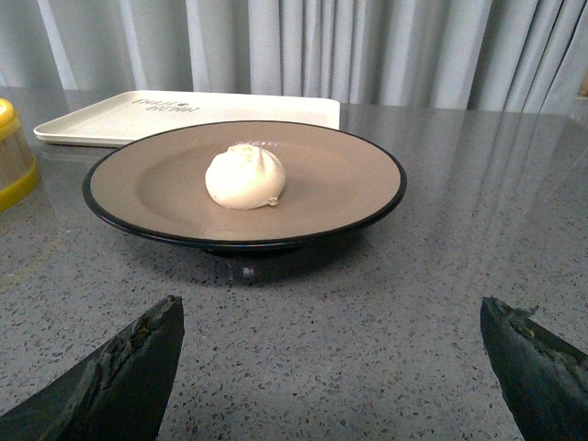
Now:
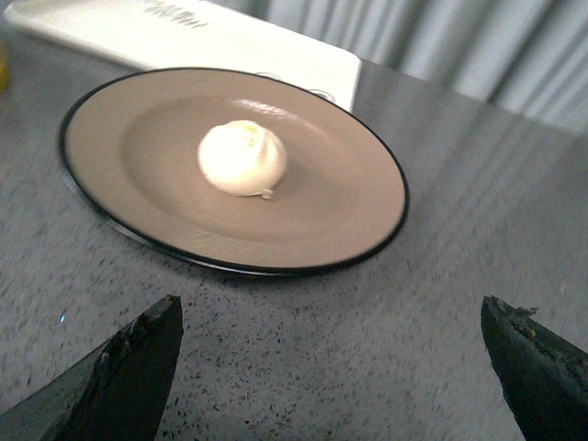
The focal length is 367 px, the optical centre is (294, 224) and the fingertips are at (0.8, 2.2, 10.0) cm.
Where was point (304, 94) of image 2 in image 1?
[291, 125]
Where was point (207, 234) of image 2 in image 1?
[223, 232]
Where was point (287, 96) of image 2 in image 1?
[276, 130]
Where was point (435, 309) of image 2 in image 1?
[463, 271]
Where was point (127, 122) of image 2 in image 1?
[139, 173]
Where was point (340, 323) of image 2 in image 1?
[370, 298]
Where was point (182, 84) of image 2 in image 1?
[182, 140]
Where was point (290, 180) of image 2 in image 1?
[293, 190]
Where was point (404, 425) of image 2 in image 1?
[460, 372]
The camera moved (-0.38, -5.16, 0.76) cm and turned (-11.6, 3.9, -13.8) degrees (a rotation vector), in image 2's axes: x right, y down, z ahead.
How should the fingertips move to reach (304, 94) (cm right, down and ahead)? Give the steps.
Same point in image 1: (291, 125)
Lens distortion: small
Corrected for the turn = (291, 125) rotated by (11.6, -3.9, 13.8) degrees = (300, 39)
Disparity in y = 39 - 94 = -55 px
Pixels from centre = 39 - 224 = -185 px
Depth = (focal length · move down - pixels from centre · move ahead) / disparity = (367 · (-5.16) - (-185) · 0.76) / (-55) = (-1893.72 - (-140.6)) / (-55) = -1753.12 / (-55) = 31.9 cm
Right of the camera = (x - centre x) · depth / focal length = (304 - 294) · 31.9 / 367 = 0.9 cm
Down from the camera = (y - centre y) · depth / focal length = (94 - 224) · 31.9 / 367 = -11.3 cm
Offset = (right, down, depth) - fingertips = (0.9, -11.3, 31.9) - (0.8, 2.2, 10.0) = (0.1, -13.5, 21.9) cm
Between the fingers? no
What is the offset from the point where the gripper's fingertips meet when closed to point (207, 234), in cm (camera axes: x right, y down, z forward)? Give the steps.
Same point in image 1: (223, 232)
Lens distortion: small
Corrected for the turn = (223, 232) rotated by (11.6, -3.9, 13.8) degrees = (204, 136)
Disparity in y = 136 - 234 = -98 px
Pixels from centre = 136 - 224 = -88 px
Depth = (focal length · move down - pixels from centre · move ahead) / disparity = (367 · (-5.16) - (-88) · 0.76) / (-98) = (-1893.72 - (-66.88)) / (-98) = -1826.84 / (-98) = 18.6 cm
Right of the camera = (x - centre x) · depth / focal length = (207 - 294) · 18.6 / 367 = -4.4 cm
Down from the camera = (y - centre y) · depth / focal length = (234 - 224) · 18.6 / 367 = 0.5 cm
Offset = (right, down, depth) - fingertips = (-4.4, 0.5, 18.6) - (0.8, 2.2, 10.0) = (-5.2, -1.7, 8.6) cm
Between the fingers? no
